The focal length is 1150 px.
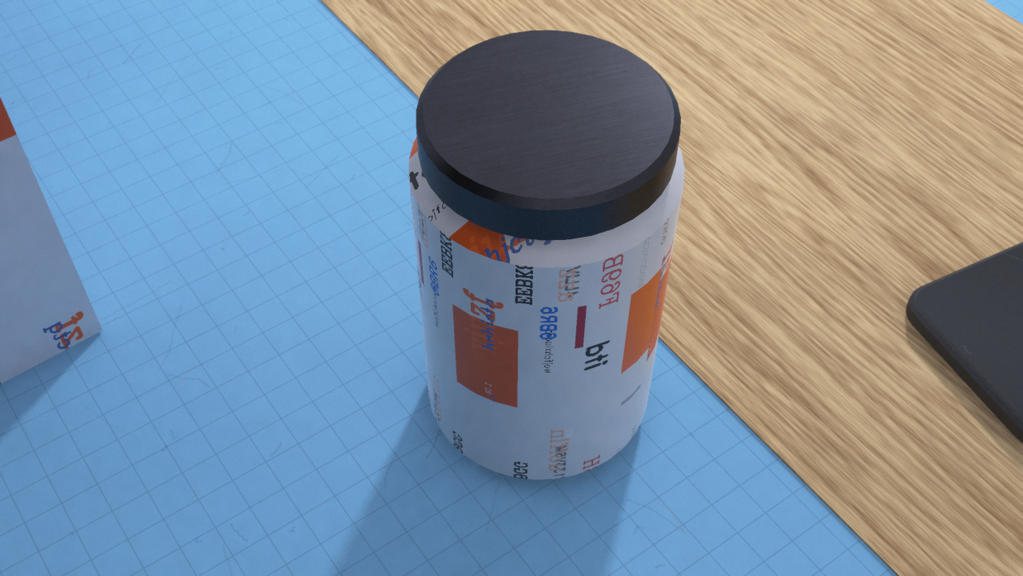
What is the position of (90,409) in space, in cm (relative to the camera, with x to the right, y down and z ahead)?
(-14.6, 4.2, 40.0)

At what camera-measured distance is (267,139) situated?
19.18 inches

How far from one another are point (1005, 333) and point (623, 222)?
0.190m

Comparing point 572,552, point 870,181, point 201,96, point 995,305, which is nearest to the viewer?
point 572,552

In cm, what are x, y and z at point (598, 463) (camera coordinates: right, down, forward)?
(2.8, 5.7, 37.8)

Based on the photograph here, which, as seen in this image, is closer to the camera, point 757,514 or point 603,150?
point 603,150

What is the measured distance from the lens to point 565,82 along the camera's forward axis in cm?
31.1

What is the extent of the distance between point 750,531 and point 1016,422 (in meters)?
0.100

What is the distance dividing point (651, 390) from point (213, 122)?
0.225 m

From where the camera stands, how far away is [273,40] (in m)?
0.530

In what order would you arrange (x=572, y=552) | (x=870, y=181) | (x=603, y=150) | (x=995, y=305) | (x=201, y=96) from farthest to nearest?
(x=201, y=96)
(x=870, y=181)
(x=995, y=305)
(x=572, y=552)
(x=603, y=150)

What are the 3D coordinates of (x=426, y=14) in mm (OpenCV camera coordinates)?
(-40, -128, 540)

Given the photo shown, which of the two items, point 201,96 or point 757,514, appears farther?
point 201,96

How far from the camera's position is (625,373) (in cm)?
34.6

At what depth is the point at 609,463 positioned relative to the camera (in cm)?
38.7

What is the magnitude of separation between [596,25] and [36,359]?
28.5 centimetres

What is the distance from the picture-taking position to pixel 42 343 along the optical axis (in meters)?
0.406

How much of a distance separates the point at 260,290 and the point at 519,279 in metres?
0.166

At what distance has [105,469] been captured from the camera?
385mm

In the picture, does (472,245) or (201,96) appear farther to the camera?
(201,96)

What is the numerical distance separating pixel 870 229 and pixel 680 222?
75 mm

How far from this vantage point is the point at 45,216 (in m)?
0.373

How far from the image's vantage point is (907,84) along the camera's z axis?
0.510 m
